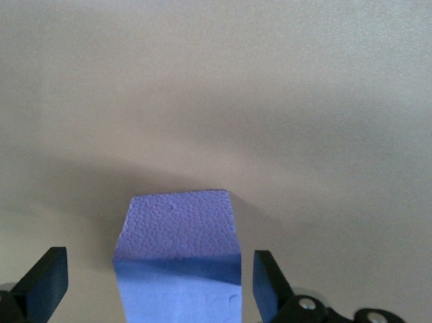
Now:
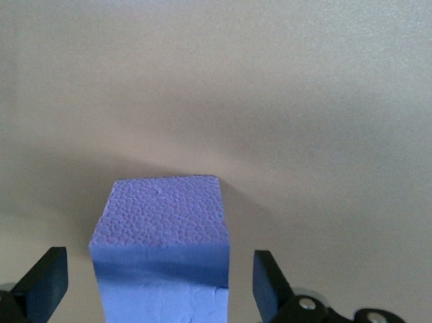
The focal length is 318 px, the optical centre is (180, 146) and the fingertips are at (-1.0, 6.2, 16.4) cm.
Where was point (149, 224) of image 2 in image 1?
[166, 238]
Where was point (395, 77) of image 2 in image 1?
[396, 78]
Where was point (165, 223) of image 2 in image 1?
[181, 237]
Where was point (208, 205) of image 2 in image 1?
[220, 219]
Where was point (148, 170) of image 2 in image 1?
[162, 186]
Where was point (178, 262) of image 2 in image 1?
[194, 273]
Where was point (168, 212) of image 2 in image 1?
[183, 226]
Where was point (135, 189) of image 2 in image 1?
[152, 205]
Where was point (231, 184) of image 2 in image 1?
[241, 197]
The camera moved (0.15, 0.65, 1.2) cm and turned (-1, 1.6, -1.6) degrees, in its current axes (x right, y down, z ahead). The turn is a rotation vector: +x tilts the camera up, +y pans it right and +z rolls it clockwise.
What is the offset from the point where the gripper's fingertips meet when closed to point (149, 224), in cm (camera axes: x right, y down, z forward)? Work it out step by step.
Same point in image 1: (166, 238)
Lens distortion: small
Without the rotation = (166, 238) rotated by (1, -1.6, 1.6) degrees = (155, 232)
Shift in y = 232 − 224 = 8 px, too small to triangulate
Depth by eye ≈ 14.5 cm
Right of the camera = (x − centre x) × depth ÷ focal length = (149 − 180) × 14.5 ÷ 318 = -1.4 cm
Down from the camera = (y − centre y) × depth ÷ focal length = (224 − 146) × 14.5 ÷ 318 = 3.6 cm
From the fingertips = (right, down, depth) − fingertips = (-1.4, 3.6, 14.5) − (-1.0, 6.2, 16.4) = (-0.4, -2.6, -1.9) cm
Between the fingers? no
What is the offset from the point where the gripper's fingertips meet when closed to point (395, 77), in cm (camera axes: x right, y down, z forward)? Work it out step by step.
Same point in image 1: (396, 78)
Lens distortion: small
Without the rotation = (396, 78) rotated by (1, -1.6, 1.6) degrees = (386, 79)
Shift in x = 386 − 395 = -9 px, too small to triangulate
Depth by eye ≈ 15.8 cm
Right of the camera = (x − centre x) × depth ÷ focal length = (395 − 180) × 15.8 ÷ 318 = 10.7 cm
Down from the camera = (y − centre y) × depth ÷ focal length = (77 − 146) × 15.8 ÷ 318 = -3.4 cm
From the fingertips = (right, down, depth) − fingertips = (10.7, -3.4, 15.8) − (-1.0, 6.2, 16.4) = (11.7, -9.6, -0.6) cm
Between the fingers? no
